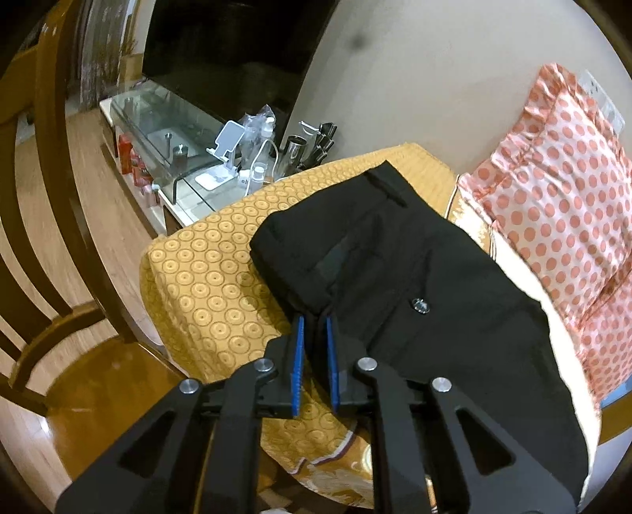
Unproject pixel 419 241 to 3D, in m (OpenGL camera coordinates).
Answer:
(0.087, 0.015, -0.190)

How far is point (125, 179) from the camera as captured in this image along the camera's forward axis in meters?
0.882

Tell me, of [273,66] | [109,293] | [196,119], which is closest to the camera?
[109,293]

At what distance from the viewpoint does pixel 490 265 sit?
20.7 centimetres

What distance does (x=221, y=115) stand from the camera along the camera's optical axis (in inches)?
24.68

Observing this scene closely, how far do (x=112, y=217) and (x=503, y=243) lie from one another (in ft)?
4.741

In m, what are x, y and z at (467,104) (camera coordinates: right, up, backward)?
(0.355, 0.360, -0.399)

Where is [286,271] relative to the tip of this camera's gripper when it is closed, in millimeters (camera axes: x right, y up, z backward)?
(-14, 28, 5)

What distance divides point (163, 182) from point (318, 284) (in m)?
0.709

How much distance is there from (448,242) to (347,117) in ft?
1.815

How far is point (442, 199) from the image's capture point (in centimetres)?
34.2

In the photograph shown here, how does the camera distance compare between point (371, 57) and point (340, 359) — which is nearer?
point (340, 359)

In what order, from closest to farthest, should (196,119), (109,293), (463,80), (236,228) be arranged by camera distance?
(236,228) < (109,293) < (463,80) < (196,119)

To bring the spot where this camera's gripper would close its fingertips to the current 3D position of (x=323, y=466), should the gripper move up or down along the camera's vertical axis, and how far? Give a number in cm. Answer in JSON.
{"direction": "down", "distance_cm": 8.8}

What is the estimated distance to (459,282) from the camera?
17.8 cm

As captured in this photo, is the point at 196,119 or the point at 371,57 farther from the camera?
the point at 196,119

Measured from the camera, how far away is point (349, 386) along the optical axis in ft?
0.224

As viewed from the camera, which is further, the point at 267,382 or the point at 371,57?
the point at 371,57

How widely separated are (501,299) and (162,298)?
286 mm

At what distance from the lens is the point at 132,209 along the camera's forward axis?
3.032 ft

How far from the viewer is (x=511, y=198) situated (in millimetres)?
346

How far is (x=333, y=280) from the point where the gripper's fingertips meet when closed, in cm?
2.7

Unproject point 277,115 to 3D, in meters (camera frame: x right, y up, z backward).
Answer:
(-0.094, 0.359, -0.529)

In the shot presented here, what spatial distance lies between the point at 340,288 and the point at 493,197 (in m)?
0.446

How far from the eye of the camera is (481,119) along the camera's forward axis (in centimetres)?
39.5

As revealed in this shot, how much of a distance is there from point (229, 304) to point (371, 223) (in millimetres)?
116

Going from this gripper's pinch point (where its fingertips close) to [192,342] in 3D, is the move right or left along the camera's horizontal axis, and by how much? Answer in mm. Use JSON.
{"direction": "left", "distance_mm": 72}
